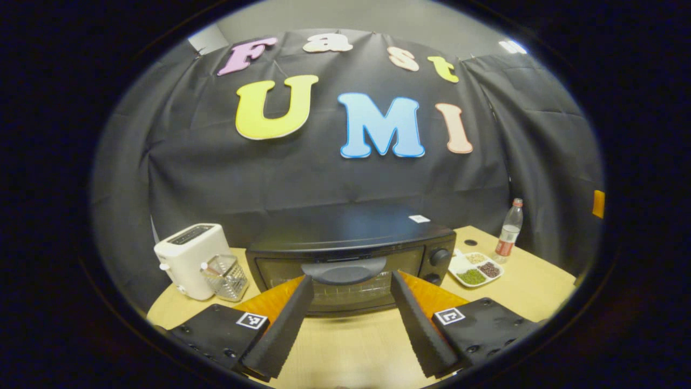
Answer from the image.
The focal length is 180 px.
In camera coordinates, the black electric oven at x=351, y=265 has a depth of 220 mm.
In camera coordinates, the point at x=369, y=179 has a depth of 643 mm.
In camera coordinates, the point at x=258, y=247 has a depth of 229 mm.
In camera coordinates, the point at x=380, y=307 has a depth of 271 mm.
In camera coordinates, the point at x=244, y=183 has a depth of 551 mm.
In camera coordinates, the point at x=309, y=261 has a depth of 230 mm.
